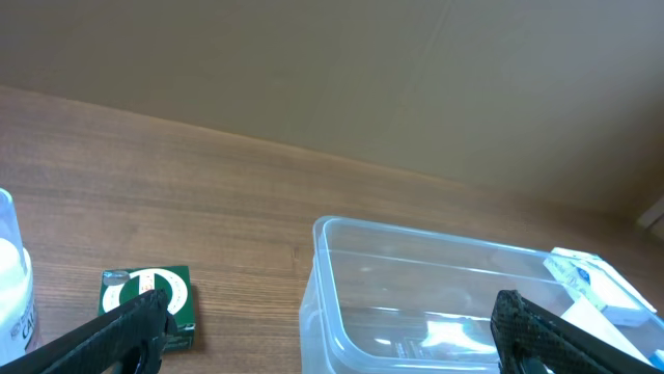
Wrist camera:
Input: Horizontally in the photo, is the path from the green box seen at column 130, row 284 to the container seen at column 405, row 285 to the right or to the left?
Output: right
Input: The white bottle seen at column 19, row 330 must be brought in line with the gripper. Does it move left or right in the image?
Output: right
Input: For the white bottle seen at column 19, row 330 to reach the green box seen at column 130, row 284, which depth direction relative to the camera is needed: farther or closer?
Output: farther
